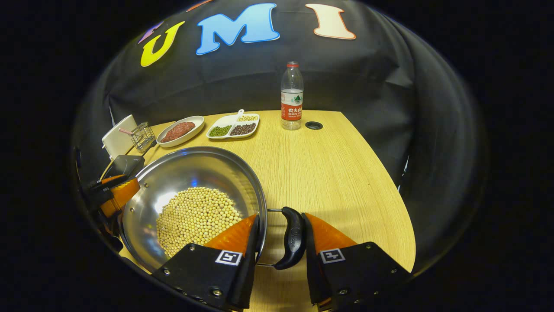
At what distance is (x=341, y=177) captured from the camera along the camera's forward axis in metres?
0.246

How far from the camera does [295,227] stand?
11.1 cm

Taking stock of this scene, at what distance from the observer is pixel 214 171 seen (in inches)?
8.83

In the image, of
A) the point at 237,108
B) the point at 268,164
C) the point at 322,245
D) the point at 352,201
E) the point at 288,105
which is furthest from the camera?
the point at 237,108

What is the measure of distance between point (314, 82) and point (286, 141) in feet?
0.986

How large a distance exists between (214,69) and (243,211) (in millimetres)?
573

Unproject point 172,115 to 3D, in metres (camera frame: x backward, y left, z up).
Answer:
(-0.540, 0.557, 0.264)

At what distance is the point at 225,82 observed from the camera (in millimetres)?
444

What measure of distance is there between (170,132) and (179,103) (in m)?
0.219

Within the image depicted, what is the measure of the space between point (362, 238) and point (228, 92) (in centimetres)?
63.6

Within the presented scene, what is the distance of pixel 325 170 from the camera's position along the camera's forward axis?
26.5 cm

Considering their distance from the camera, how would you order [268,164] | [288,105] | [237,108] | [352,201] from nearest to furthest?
[352,201] < [268,164] < [288,105] < [237,108]

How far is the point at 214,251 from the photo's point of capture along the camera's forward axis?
0.207 ft

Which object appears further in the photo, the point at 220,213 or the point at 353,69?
the point at 353,69

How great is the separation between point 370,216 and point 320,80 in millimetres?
496

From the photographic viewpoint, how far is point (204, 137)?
0.401 meters

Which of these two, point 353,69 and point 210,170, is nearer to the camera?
point 210,170

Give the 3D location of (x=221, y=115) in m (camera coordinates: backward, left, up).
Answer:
(-0.530, 0.240, 0.211)

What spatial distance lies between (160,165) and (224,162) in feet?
0.490

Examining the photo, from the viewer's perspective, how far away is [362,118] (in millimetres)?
474

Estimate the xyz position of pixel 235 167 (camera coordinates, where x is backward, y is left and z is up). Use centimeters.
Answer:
(-19.9, 6.3, -1.4)

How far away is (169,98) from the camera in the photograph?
470 mm

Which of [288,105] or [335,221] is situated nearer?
[335,221]
